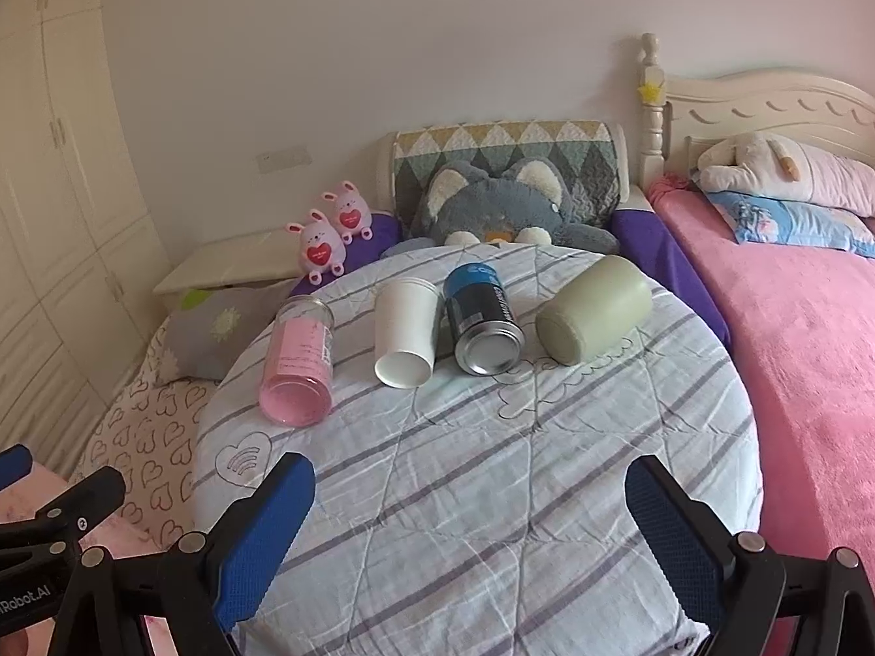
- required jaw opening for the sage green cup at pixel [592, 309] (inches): 2.9
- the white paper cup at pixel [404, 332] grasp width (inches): 2.4
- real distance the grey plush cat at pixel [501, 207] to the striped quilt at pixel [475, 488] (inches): 32.9
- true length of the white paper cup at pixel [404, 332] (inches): 4.3
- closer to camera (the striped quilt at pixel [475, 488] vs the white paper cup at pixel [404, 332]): striped quilt
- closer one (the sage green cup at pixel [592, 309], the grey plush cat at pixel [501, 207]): sage green cup
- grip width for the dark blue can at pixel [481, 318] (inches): 2.2
